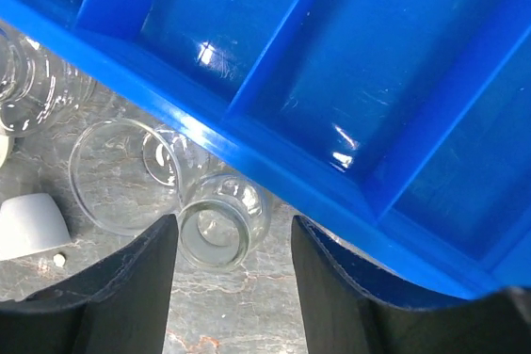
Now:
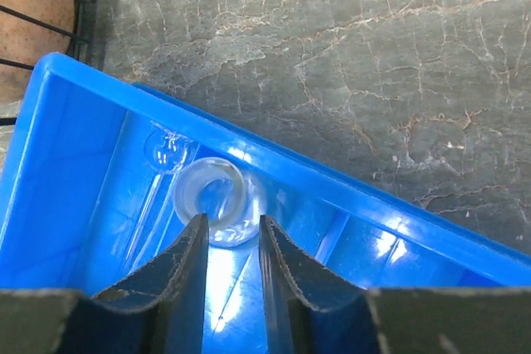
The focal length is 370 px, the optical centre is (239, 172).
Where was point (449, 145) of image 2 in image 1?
out of view
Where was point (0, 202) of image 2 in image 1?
out of view
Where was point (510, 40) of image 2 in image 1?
out of view
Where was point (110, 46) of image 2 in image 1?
out of view
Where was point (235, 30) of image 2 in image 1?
out of view
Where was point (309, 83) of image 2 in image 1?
out of view
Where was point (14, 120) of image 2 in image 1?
out of view
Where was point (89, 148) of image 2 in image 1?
out of view
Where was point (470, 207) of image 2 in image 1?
out of view
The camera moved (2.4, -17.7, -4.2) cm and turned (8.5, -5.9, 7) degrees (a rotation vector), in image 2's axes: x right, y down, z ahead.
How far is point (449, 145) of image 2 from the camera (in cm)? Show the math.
In image 1: out of view, so can't triangulate
Depth: about 21.7 cm
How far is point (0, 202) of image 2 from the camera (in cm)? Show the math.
In image 1: out of view, so can't triangulate
Depth: about 20.2 cm
